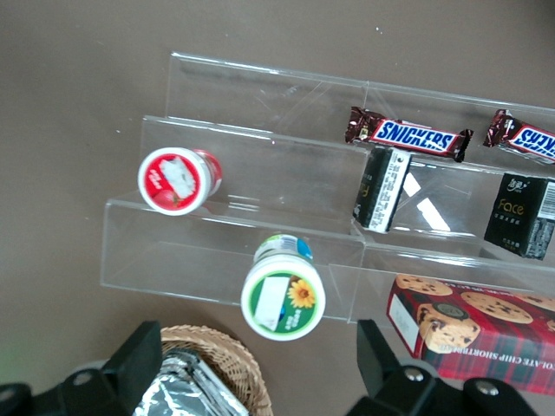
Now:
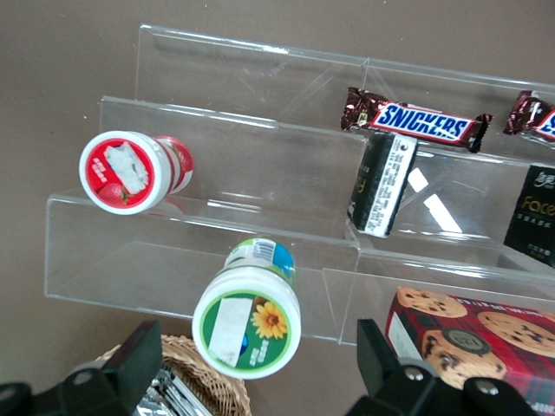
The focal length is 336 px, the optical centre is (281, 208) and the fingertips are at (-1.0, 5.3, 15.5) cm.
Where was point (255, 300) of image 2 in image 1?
[291, 278]
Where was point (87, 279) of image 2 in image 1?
[136, 270]
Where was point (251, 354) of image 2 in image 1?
[286, 321]
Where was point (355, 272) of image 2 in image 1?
[361, 264]
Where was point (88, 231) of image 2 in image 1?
[139, 230]
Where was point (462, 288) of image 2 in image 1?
[450, 276]
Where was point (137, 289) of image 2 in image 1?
[179, 279]
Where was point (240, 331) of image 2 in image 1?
[279, 302]
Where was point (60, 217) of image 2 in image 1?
[116, 218]
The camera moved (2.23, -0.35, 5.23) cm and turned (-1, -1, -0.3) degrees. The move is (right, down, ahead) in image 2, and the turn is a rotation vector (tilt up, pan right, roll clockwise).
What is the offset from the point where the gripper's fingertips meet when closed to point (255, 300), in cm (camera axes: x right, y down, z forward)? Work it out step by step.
Same point in image 1: (291, 278)
Lens distortion: small
Without the rotation = (291, 278) rotated by (1, 1, 0.3) degrees = (296, 272)
Parallax in x = 296 - 255 = 41 px
Pixels from centre = 296 - 281 = 15 px
Depth = (focal length * move right - pixels from centre * move ahead) / parallax = (336 * 2.23 - 15 * 5.23) / 41 = (749.28 - 78.45) / 41 = 670.83 / 41 = 16.4 cm
Right of the camera = (x - centre x) * depth / focal length = (255 - 281) * 16.4 / 336 = -1.3 cm
Down from the camera = (y - centre y) * depth / focal length = (300 - 208) * 16.4 / 336 = 4.5 cm
From the fingertips = (right, down, depth) - fingertips = (-1.3, 4.5, 16.4) - (-1.0, 5.3, 15.5) = (-0.3, -0.8, 0.9) cm
Would closing now pinch that exact spot? maybe
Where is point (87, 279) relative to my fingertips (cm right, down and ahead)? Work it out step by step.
Same point in image 1: (136, 270)
Lens distortion: small
Without the rotation = (136, 270) rotated by (1, 1, 0.3) degrees = (143, 263)
Parallax in x = 143 - 87 = 56 px
Pixels from centre = 143 - 281 = -138 px
Depth = (focal length * move right - pixels from centre * move ahead) / parallax = (336 * 2.23 - (-138) * 5.23) / 56 = (749.28 - (-721.74)) / 56 = 1471.02 / 56 = 26.3 cm
Right of the camera: about -15.5 cm
Down from the camera: about 5.6 cm
From the fingertips = (right, down, depth) - fingertips = (-15.5, 5.6, 26.3) - (-1.0, 5.3, 15.5) = (-14.5, 0.3, 10.8) cm
Would closing now pinch that exact spot? no
